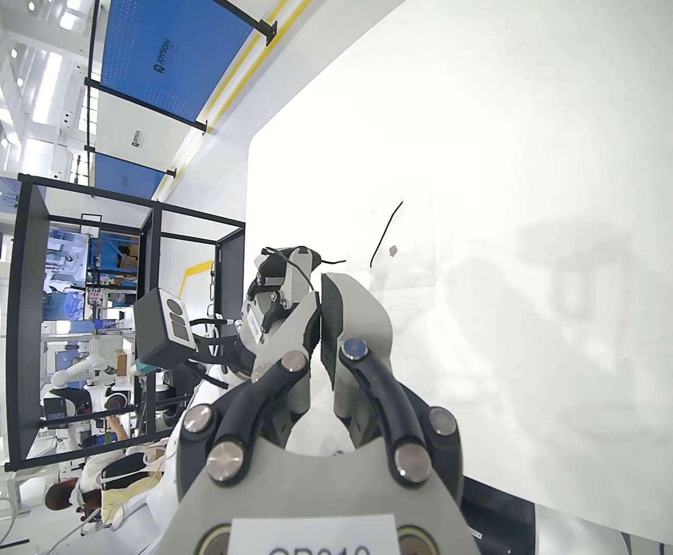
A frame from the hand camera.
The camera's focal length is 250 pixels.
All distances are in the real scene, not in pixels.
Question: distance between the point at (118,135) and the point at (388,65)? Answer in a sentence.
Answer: It's about 4.11 meters.

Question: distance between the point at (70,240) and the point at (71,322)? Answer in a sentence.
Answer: It's about 1.01 meters.

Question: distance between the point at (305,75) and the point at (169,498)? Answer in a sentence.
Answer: It's about 2.16 meters.

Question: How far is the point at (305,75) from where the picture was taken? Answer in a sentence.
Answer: It's roughly 1.65 meters from the lens.

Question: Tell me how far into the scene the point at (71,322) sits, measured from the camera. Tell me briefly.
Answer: Depth: 3.10 meters.

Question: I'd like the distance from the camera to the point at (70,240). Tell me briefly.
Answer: Roughly 3.03 meters.

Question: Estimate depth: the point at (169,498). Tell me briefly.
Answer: Depth: 0.34 meters.

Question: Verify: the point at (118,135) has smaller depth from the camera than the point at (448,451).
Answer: No.

